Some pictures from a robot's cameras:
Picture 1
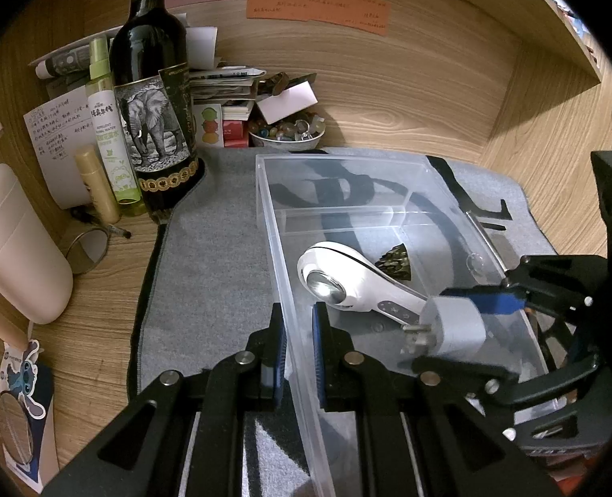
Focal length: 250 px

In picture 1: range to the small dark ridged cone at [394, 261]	0.197 m
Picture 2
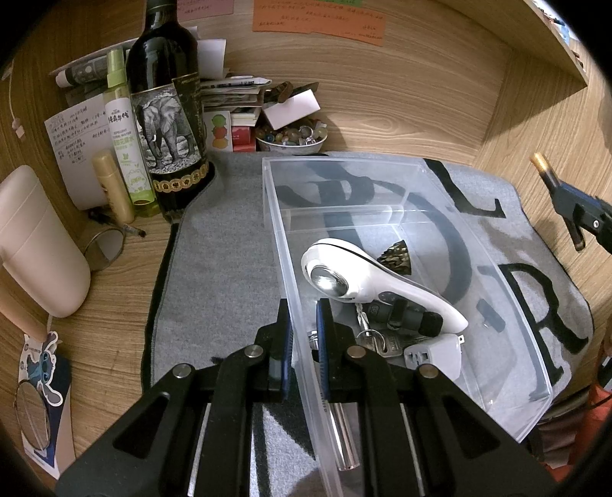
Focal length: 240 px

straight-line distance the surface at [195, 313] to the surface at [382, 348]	0.149 m
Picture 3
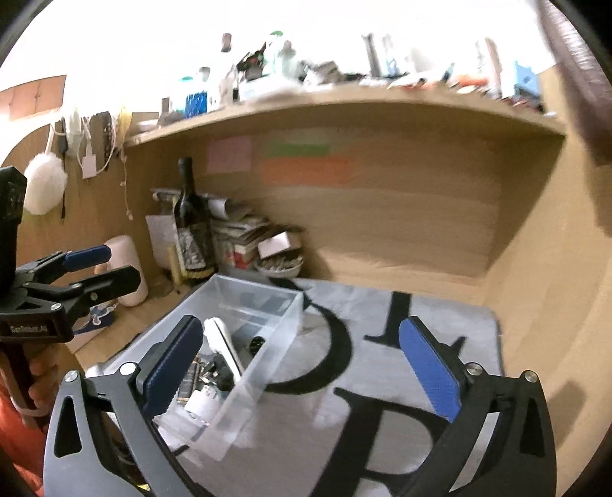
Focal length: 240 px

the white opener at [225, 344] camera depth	0.297 m
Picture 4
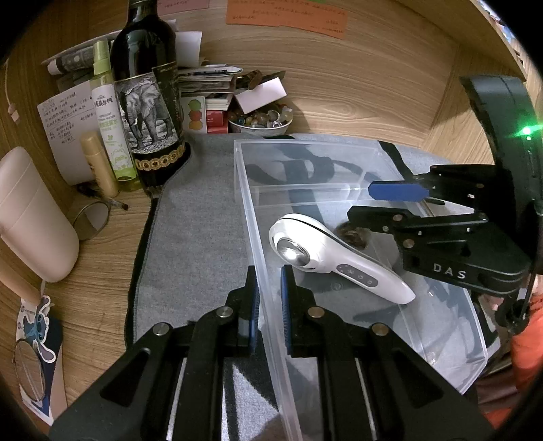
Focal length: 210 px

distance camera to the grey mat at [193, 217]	0.214 m
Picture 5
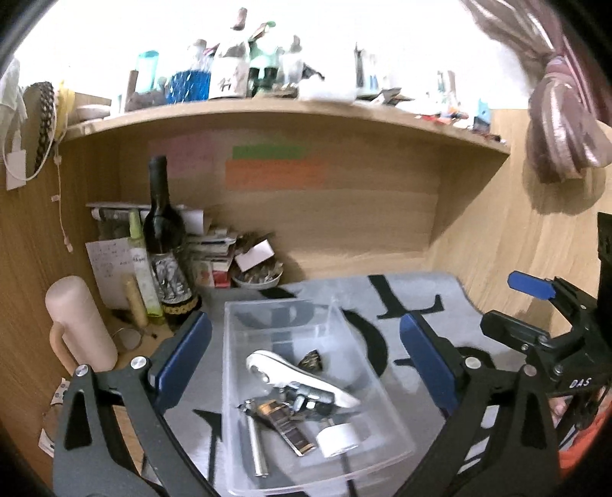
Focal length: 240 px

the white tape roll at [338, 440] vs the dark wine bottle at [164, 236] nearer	the white tape roll
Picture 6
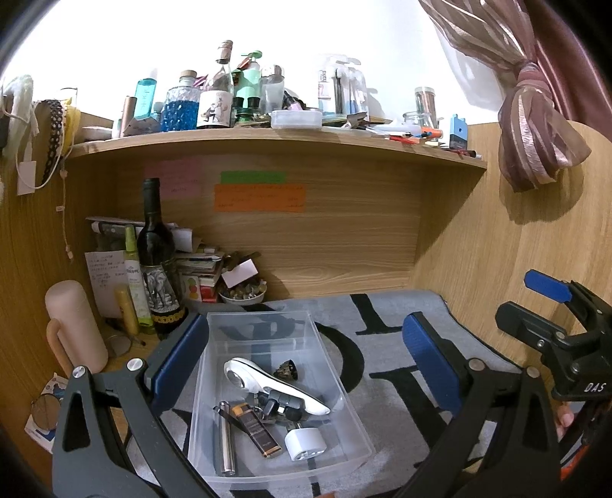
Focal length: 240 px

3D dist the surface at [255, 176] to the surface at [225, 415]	0.451 m
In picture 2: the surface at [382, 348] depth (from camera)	0.158 m
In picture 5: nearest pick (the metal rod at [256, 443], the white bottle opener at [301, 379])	the metal rod
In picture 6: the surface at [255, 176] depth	0.491 m
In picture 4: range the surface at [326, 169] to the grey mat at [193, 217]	0.155 m
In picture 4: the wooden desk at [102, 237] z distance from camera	0.194 m
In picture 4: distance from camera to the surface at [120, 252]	0.186 m
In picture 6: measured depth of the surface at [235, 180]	0.485 m
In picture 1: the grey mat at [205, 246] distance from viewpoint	0.213 m
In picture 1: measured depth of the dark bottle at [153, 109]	0.143 m
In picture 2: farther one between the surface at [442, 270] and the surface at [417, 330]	the surface at [442, 270]
